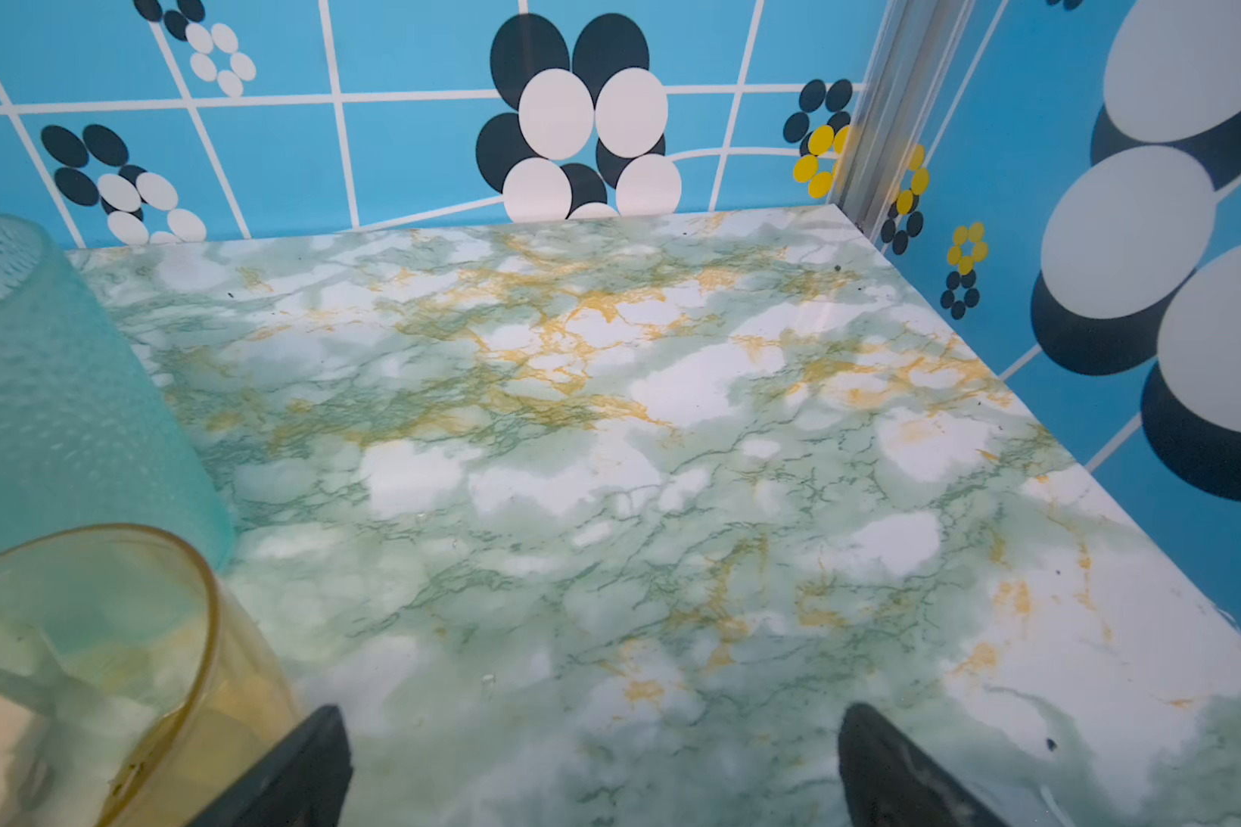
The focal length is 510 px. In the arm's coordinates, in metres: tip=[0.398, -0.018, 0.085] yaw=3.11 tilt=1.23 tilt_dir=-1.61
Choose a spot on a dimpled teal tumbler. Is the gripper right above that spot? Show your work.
Dimpled teal tumbler: at (4, 433)
Where the gripper would land: (582, 815)
Offset right in the picture ≈ -0.136 m
Offset up in the picture ≈ 0.056 m
Picture right, in the arm's axes = (cos(yaw), sin(yaw)) = (cos(3.11), sin(3.11)) = (-1.000, 0.032)
Picture up, in the arm's axes = (-sin(yaw), cos(yaw)) = (-0.032, -1.000)
Move = offset right × picture right + offset up × picture up = -0.136 × (-1.000, 0.032) + 0.056 × (-0.032, -1.000) = (0.134, -0.060) m
Target = tip + move = (0.398, -0.018) + (0.134, -0.060) = (0.532, -0.078) m
Length of the move = √(0.134² + (-0.060)²) = 0.147 m
Lined up (within 0.02 m)? 0.147 ≥ 0.02, so no
